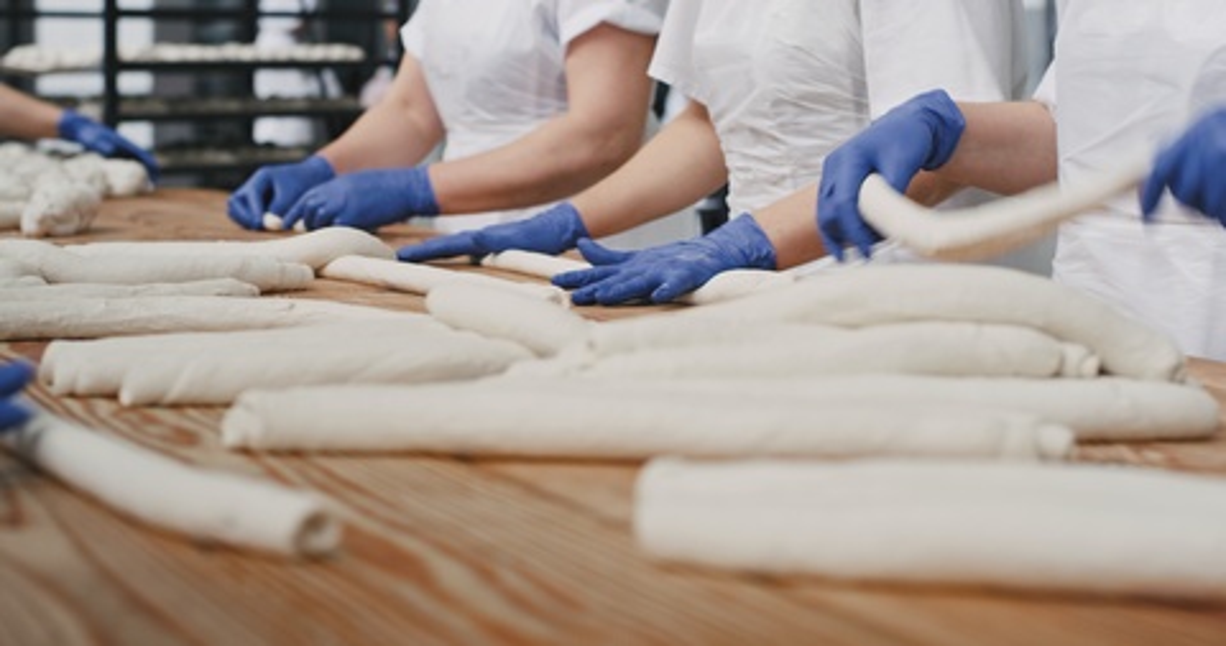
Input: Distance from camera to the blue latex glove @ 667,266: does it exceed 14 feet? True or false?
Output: False.
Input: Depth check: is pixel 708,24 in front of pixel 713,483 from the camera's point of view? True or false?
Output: False.
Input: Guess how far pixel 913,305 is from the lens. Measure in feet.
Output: About 5.0 feet from the camera.
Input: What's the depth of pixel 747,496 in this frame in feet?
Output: About 4.3 feet from the camera.
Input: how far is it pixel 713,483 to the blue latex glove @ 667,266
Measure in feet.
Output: I'd say 2.1 feet.
